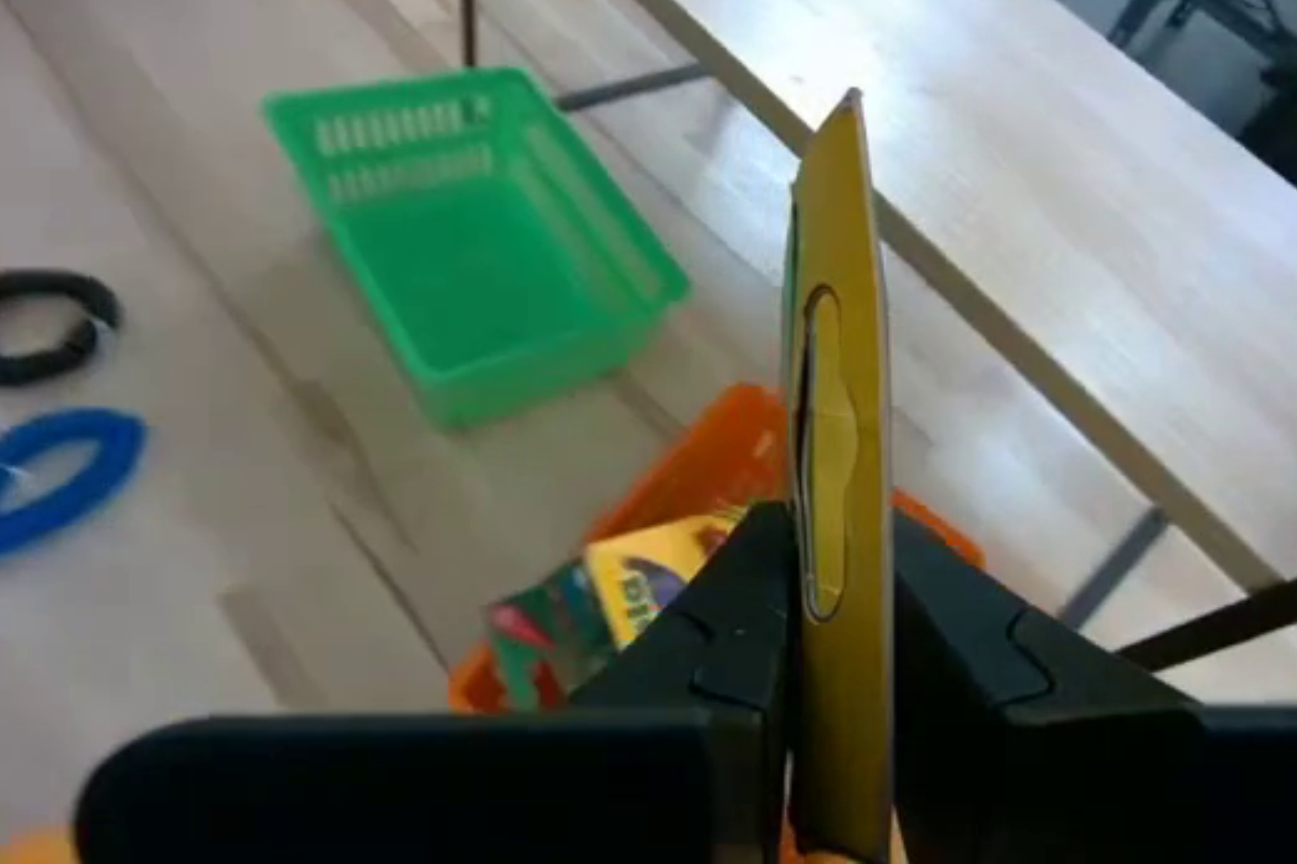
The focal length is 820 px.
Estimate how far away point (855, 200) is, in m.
0.079
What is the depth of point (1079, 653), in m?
0.066
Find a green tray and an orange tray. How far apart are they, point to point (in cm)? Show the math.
Green tray: pixel (521, 277), depth ≈ 37.1 cm
Orange tray: pixel (720, 469), depth ≈ 30.5 cm
Gap in the image plane ≈ 12.6 cm
Depth gap = 37.1 - 30.5 = 6.6 cm
Straight-line distance = √(gap in the image plane² + depth gap²) = √(12.6² + 6.6²) = 14.2 cm
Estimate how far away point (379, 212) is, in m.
0.368
